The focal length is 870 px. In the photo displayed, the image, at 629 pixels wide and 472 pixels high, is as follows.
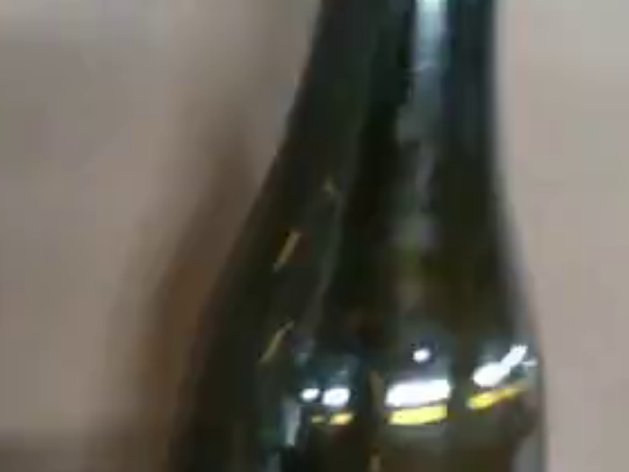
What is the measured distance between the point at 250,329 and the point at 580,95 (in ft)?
0.480

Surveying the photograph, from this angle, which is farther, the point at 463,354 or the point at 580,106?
the point at 580,106

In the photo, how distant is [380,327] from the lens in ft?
0.524

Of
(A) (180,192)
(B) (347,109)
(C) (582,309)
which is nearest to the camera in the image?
(B) (347,109)

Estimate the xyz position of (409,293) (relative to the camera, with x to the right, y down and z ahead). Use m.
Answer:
(0.017, 0.011, 0.160)

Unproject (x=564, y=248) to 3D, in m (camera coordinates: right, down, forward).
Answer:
(0.077, 0.005, 0.283)

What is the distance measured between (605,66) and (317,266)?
0.145m

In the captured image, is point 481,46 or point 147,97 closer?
point 481,46

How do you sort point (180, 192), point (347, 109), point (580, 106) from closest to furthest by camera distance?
1. point (347, 109)
2. point (180, 192)
3. point (580, 106)

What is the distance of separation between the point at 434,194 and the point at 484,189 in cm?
1.1

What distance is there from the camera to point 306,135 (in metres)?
0.164

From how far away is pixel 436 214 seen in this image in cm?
16.1

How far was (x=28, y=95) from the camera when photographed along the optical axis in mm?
181

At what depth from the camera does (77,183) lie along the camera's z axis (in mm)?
192

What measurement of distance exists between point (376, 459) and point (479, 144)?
60 millimetres

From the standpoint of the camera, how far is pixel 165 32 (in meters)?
0.194

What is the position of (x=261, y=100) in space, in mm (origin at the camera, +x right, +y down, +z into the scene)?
(-13, -32, 211)

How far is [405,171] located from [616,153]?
145mm

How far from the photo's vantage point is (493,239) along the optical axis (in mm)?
166

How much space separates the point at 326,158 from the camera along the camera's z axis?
16.1 centimetres

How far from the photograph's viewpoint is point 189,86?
20.0 centimetres

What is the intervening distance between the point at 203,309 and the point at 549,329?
5.03 inches

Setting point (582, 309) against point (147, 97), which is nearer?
point (147, 97)
